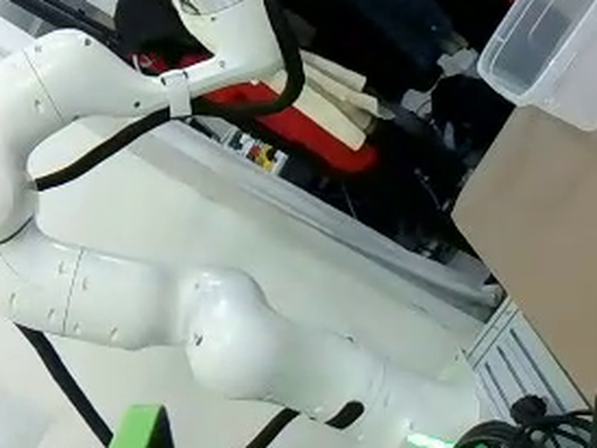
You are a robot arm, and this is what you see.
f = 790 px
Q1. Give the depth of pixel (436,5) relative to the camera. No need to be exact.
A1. 6 feet

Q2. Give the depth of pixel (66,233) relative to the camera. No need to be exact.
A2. 7 feet

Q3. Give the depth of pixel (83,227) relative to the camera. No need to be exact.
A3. 7 feet

